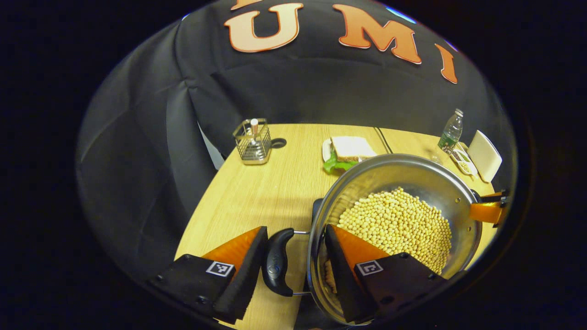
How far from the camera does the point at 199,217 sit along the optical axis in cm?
30.5

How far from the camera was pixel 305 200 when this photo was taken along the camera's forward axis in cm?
32.3

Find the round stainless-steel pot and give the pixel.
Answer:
[403, 201]

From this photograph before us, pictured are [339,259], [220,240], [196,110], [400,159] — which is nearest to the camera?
[339,259]

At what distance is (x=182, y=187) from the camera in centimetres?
49.4

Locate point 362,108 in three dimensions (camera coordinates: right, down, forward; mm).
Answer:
(280, -267, 496)

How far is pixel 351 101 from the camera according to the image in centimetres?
48.5

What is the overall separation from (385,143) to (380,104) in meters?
0.187

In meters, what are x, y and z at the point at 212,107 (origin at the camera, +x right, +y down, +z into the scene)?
(-0.366, -0.302, 0.530)

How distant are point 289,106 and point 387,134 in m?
0.436

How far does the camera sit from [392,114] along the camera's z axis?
476 millimetres

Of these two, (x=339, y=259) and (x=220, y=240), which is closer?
(x=339, y=259)

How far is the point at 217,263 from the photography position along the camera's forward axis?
0.200ft

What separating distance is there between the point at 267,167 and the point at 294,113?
1.057ft

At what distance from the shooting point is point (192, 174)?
0.544 m

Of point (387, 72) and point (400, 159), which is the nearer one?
point (400, 159)

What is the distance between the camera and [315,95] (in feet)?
1.634

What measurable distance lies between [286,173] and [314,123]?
0.346 meters
